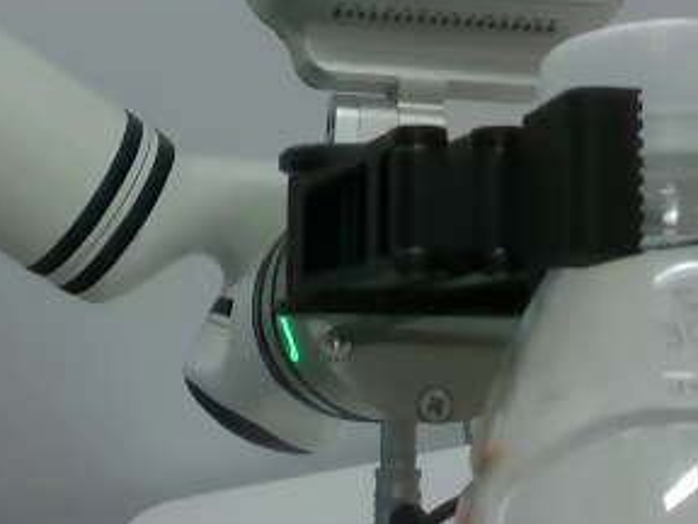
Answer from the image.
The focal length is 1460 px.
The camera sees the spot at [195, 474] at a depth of 85.6 centimeters.
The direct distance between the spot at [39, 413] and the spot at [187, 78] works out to 21.0 centimeters.
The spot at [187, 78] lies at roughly 80.8 centimeters from the camera.
